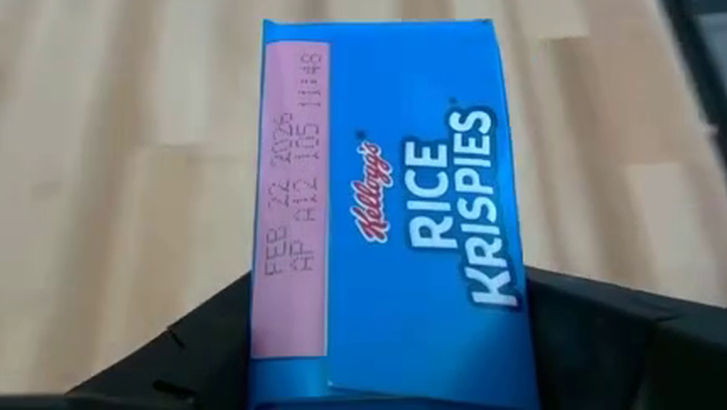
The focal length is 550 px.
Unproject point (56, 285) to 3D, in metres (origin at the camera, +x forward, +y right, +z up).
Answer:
(0.326, -0.191, -0.050)

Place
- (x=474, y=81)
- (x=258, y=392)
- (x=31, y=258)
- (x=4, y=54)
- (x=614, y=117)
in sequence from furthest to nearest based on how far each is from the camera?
(x=4, y=54) > (x=614, y=117) > (x=31, y=258) > (x=474, y=81) > (x=258, y=392)

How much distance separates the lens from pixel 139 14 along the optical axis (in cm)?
42.2

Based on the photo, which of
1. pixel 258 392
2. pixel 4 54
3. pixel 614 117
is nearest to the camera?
pixel 258 392

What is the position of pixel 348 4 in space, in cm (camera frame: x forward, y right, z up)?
(41.8, -1.2, 15.5)

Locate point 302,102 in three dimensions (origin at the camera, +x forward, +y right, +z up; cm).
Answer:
(9.1, -1.0, 1.7)

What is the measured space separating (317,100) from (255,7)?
1.194 ft

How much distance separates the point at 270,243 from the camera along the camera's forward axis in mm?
80

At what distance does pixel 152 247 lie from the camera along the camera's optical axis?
0.335 meters

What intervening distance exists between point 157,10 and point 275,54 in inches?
15.11

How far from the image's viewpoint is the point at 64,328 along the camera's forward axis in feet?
1.029

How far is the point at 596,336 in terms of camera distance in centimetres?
7.0

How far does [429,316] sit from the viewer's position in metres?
0.077

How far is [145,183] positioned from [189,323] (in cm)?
30.5

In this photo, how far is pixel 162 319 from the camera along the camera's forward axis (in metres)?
0.315

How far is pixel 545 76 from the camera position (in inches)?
15.03

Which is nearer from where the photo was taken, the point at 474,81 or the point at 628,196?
the point at 474,81

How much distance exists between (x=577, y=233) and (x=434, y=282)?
0.903ft

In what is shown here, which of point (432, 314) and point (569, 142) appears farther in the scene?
point (569, 142)

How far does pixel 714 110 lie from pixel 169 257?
360mm

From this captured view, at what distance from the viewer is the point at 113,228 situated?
0.341 meters

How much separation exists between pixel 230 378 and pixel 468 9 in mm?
392

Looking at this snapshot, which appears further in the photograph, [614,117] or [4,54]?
[4,54]
